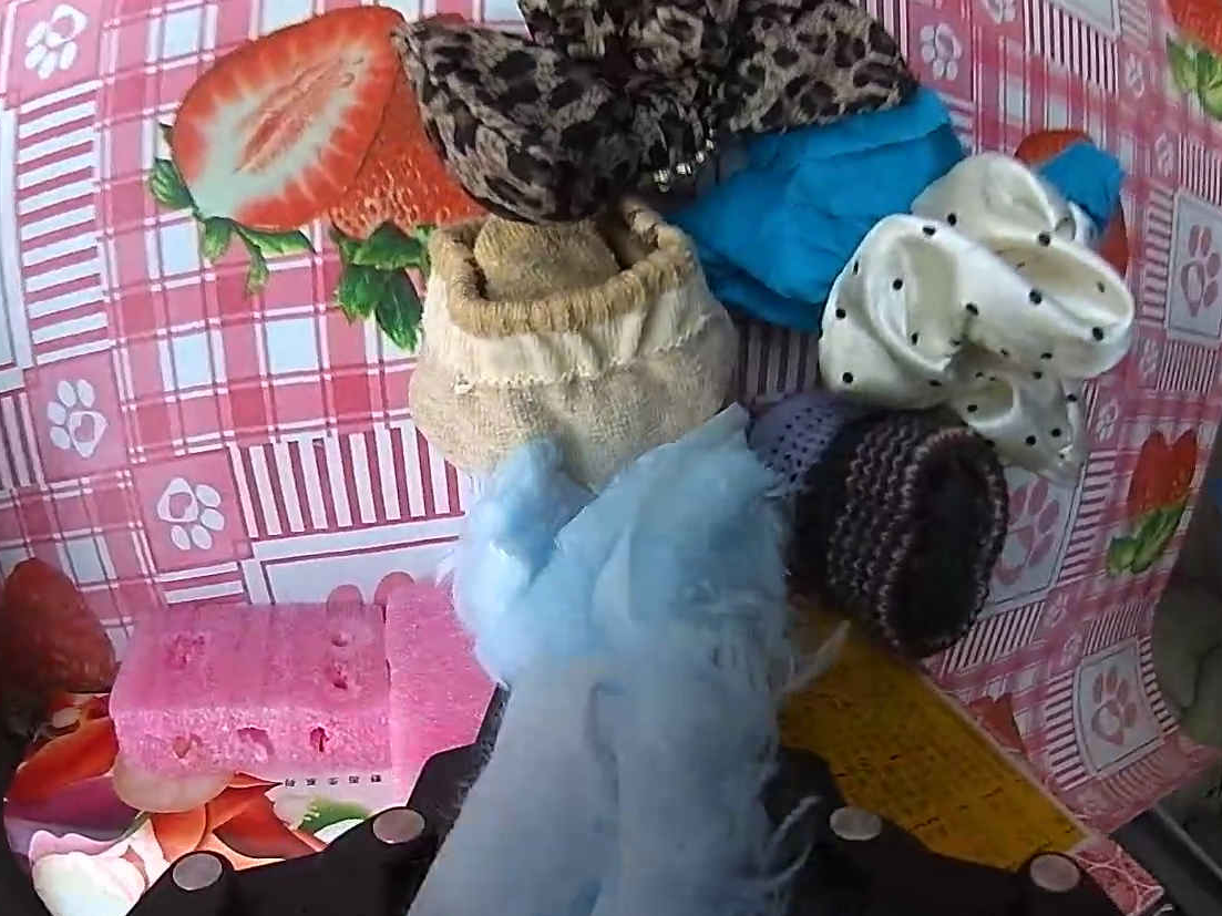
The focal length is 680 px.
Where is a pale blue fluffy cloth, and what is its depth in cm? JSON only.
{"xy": [606, 767], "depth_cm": 7.9}
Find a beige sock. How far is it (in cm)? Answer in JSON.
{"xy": [572, 357], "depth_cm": 12.0}
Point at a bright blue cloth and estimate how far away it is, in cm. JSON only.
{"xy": [805, 214], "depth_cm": 14.0}
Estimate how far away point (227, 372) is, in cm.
13.9
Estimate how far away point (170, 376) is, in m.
0.13
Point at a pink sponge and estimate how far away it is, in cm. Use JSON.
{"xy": [287, 687], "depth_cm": 14.1}
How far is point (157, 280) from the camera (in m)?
0.12
